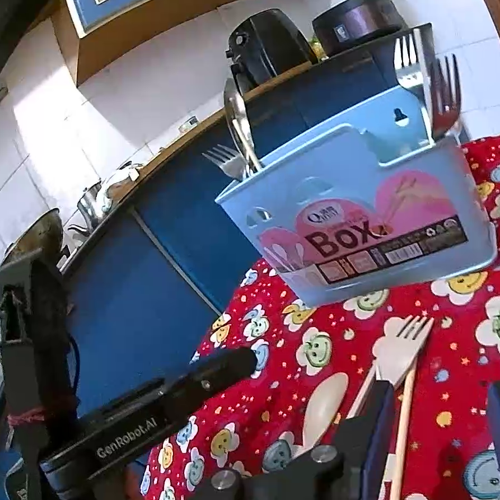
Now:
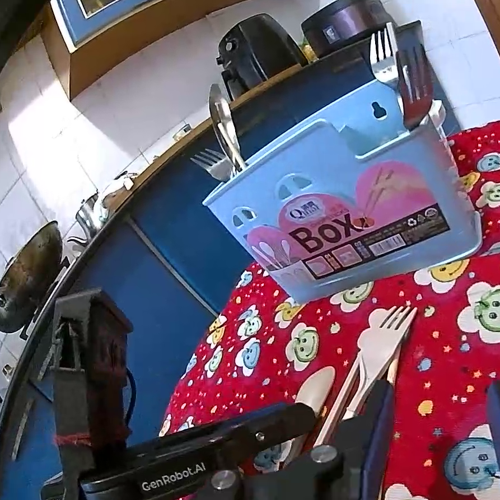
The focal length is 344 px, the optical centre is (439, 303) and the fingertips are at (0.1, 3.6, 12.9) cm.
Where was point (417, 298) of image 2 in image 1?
[434, 309]
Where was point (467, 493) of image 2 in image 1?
out of view
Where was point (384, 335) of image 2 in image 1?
[401, 344]
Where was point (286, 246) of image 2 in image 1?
[301, 249]
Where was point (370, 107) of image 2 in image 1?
[392, 113]
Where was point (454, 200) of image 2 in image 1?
[472, 211]
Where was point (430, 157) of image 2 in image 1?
[453, 168]
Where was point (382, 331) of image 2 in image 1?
[399, 341]
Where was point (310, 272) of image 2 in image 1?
[323, 277]
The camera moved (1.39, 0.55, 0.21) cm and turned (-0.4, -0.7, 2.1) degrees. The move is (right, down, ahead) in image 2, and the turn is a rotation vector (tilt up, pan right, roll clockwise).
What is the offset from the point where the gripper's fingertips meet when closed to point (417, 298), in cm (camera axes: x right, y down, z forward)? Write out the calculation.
Same point in image 1: (434, 309)
Lens distortion: small
Corrected for the turn = (434, 309) rotated by (0.4, 0.7, -2.1) degrees = (438, 307)
Shift in x = 438 - 417 = 21 px
Pixels from centre = 438 - 439 = -1 px
Depth = (focal length * move right - pixels from centre * move ahead) / shift = (344 * 1.39 - (-1) * 0.21) / 21 = (478.16 - (-0.21)) / 21 = 478.37 / 21 = 22.8 cm
Right of the camera = (x - centre x) * depth / focal length = (417 - 439) * 22.8 / 344 = -1.5 cm
Down from the camera = (y - centre y) * depth / focal length = (298 - 303) * 22.8 / 344 = -0.3 cm
Offset = (right, down, depth) - fingertips = (-1.5, -0.3, 22.8) - (0.1, 3.6, 12.9) = (-1.6, -3.9, 9.9) cm
If I closed now, would that point be between the fingertips? no
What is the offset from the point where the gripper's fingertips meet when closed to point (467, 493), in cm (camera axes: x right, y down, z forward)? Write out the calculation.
Same point in image 1: out of view, so can't triangulate
Depth ≈ 13.2 cm
Right of the camera ≈ 1.2 cm
Down from the camera ≈ 8.2 cm
Offset = (right, down, depth) - fingertips = (1.2, 8.2, 13.2) - (0.1, 3.6, 12.9) = (1.1, 4.6, 0.3) cm
If I closed now, would that point be between the fingertips? no
